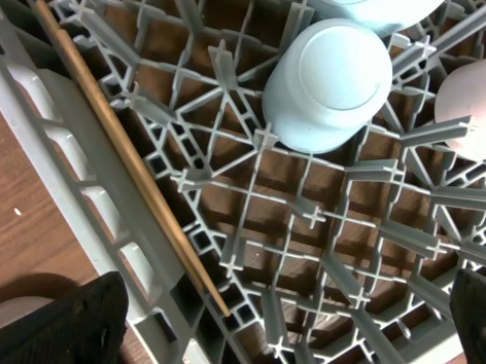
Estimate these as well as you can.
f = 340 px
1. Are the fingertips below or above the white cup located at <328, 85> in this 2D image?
Below.
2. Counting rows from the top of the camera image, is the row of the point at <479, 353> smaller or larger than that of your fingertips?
Larger.
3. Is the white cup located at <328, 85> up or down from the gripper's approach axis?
Up.
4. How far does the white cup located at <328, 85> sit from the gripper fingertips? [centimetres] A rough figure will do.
11 cm.
